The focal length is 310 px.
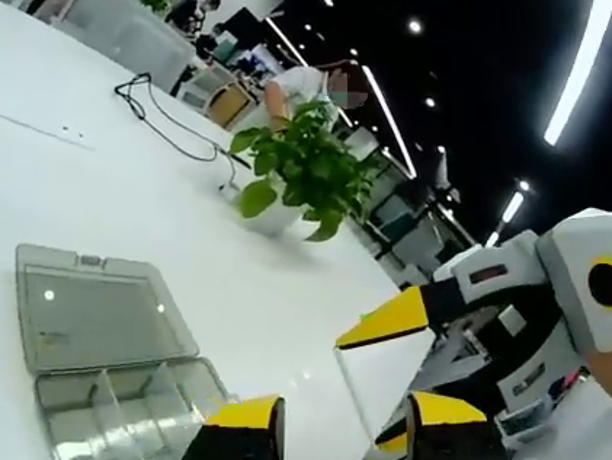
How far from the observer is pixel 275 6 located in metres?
4.50

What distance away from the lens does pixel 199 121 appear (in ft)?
3.42

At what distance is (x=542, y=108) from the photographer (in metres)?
2.29

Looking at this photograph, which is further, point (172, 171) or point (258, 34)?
point (258, 34)

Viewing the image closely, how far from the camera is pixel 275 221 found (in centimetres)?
70.6

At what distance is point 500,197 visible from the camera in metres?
4.16

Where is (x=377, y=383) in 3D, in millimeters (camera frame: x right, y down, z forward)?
(143, 316, 564)

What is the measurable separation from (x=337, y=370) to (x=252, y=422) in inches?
18.11

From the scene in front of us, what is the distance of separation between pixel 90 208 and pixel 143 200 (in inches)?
4.42

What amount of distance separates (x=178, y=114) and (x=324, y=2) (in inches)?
179.75

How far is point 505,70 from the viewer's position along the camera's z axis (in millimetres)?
2419

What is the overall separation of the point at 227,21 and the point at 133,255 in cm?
367.4

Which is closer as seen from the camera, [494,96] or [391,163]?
[494,96]

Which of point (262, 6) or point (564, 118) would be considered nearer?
point (564, 118)

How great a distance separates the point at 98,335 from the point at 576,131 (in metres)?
3.50

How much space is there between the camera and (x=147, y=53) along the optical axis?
86.8 centimetres

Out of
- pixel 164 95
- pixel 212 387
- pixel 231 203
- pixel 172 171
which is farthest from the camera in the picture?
pixel 164 95

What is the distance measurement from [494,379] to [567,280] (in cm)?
6.7

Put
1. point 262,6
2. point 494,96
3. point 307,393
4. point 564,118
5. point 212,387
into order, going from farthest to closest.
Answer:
point 262,6
point 494,96
point 564,118
point 307,393
point 212,387

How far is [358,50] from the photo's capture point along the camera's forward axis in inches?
176.18

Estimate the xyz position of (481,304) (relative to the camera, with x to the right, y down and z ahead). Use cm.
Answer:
(9.2, 3.8, 13.8)

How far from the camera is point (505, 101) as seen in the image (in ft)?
9.06

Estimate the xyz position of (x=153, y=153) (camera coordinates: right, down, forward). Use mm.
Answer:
(-313, -161, 559)
